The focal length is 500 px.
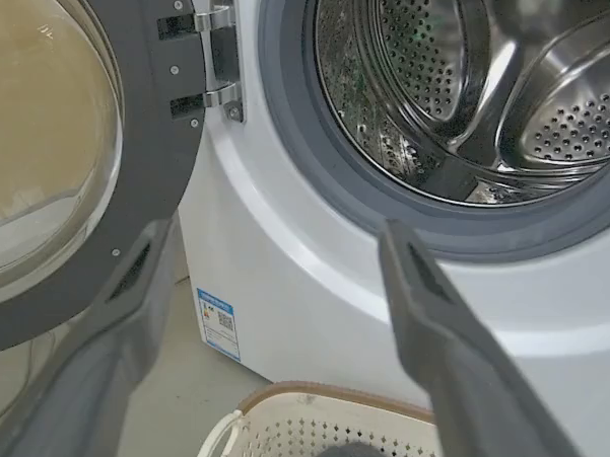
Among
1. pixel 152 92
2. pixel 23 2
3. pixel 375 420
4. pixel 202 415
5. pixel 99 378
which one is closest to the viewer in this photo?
pixel 99 378

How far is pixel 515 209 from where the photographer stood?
423 mm

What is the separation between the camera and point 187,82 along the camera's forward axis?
0.456m

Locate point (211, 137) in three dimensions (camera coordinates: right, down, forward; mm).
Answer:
(-103, -100, 536)

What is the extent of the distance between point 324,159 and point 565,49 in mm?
394

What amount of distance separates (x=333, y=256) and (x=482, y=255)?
157 mm

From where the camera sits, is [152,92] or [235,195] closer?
[152,92]

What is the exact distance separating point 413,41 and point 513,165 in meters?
0.244

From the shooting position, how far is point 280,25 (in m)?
0.442

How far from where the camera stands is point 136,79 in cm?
42.2

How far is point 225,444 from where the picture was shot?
50.7 cm

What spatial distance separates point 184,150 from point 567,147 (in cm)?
53.9

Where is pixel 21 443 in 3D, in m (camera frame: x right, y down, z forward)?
(-0.037, 0.028, 0.062)

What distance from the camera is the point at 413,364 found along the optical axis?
0.091m

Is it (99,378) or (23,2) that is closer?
(99,378)

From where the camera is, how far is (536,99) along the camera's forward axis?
0.707 meters

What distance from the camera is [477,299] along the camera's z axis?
17.97 inches

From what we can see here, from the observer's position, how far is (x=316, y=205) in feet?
1.704

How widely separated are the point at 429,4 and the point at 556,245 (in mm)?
479

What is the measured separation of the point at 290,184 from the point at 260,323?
0.212 m

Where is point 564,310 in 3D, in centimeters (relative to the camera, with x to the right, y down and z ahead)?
(20.7, 6.6, 41.4)

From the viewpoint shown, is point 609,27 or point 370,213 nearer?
point 370,213

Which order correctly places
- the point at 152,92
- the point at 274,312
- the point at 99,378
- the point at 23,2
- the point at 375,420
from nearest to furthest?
the point at 99,378
the point at 23,2
the point at 152,92
the point at 375,420
the point at 274,312
